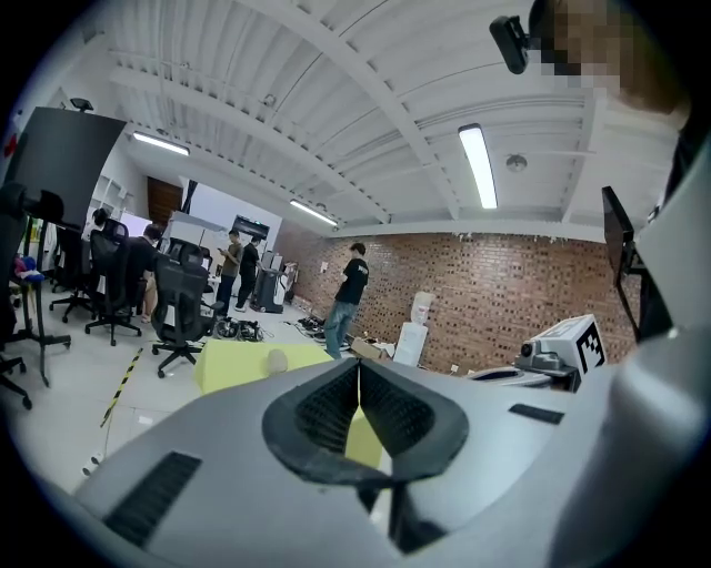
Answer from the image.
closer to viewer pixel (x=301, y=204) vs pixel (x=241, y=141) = pixel (x=241, y=141)
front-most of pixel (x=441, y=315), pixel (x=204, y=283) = pixel (x=204, y=283)
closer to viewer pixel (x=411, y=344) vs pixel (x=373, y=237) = pixel (x=411, y=344)
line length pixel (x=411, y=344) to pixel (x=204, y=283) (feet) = 8
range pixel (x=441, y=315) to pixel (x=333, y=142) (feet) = 10
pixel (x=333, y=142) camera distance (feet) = 6
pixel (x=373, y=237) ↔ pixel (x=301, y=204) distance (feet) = 6
